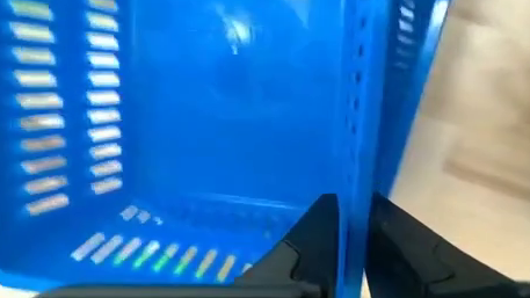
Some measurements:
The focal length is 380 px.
Measured from the fingertips, the blue basket at column 173, row 53 is 11.2 cm away.
